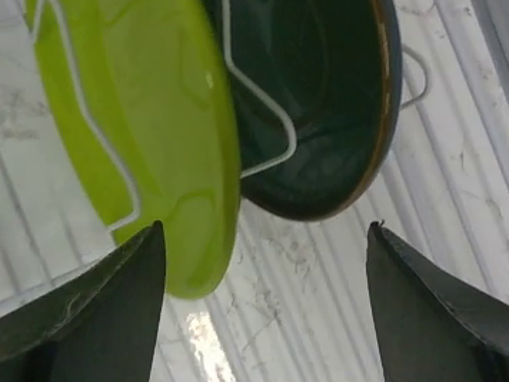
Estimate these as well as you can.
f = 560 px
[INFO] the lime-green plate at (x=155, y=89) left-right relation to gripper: Left.
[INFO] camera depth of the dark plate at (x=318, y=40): 7 in.
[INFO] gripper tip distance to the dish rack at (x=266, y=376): 6 in.
